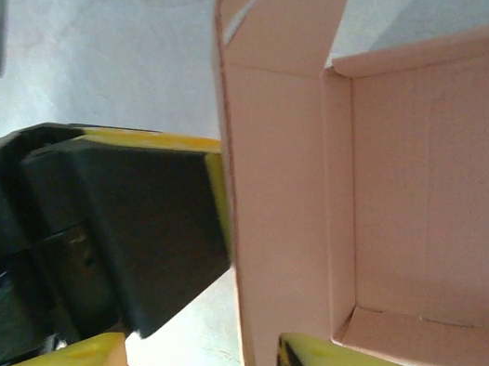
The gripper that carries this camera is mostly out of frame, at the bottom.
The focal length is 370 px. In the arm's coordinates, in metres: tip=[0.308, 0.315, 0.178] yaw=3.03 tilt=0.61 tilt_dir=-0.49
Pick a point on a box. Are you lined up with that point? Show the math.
Box: pixel (362, 160)
Going straight down, the gripper lands at: (335, 222)
Gap right in the image ≈ 0.008 m
Gap up in the image ≈ 0.035 m
Image right, in the arm's axes = (cos(yaw), sin(yaw)) = (cos(3.03), sin(3.03)) = (-0.994, 0.111)
Image up, in the arm's axes = (-sin(yaw), cos(yaw)) = (-0.111, -0.994)
Move = gap right * image right + gap up * image up = 0.008 * (-0.994, 0.111) + 0.035 * (-0.111, -0.994) = (-0.012, -0.034) m
New position = tip + move = (0.308, 0.315) + (-0.012, -0.034) = (0.296, 0.281) m
Distance to move = sqrt((-0.012)^2 + (-0.034)^2) = 0.036 m
Lined up (within 0.02 m)? 0.036 >= 0.02, so no
